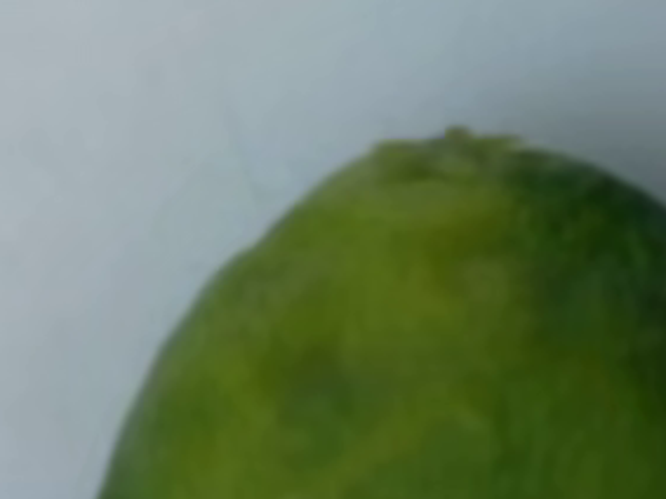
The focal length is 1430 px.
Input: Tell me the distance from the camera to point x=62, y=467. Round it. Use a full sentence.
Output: The picture puts point x=62, y=467 at a depth of 15 centimeters.
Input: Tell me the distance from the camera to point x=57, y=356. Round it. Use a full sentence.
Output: The picture puts point x=57, y=356 at a depth of 15 centimeters.
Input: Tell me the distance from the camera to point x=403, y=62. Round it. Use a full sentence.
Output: The picture puts point x=403, y=62 at a depth of 14 centimeters.
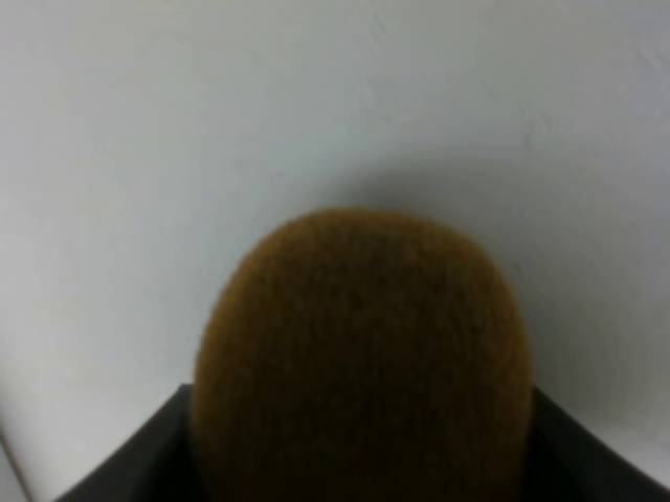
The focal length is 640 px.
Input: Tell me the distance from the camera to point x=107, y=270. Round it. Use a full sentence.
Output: The picture puts point x=107, y=270 at a depth of 15 centimeters.
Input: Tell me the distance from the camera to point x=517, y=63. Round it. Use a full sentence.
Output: The picture puts point x=517, y=63 at a depth of 13 centimeters.
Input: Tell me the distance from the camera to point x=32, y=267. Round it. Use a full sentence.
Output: The picture puts point x=32, y=267 at a depth of 15 centimeters.
